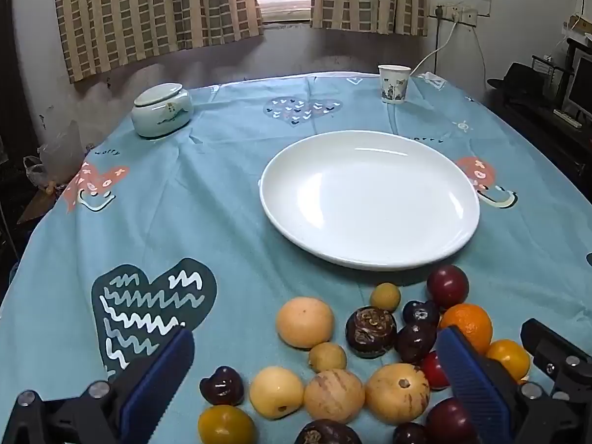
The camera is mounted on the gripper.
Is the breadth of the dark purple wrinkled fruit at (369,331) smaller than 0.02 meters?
no
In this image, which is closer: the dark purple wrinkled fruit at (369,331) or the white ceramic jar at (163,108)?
the dark purple wrinkled fruit
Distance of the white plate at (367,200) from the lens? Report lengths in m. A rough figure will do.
0.36 meters
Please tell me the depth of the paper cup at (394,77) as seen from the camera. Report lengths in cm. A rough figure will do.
56 centimeters
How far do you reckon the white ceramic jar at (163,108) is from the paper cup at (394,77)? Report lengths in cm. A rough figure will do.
48 centimeters
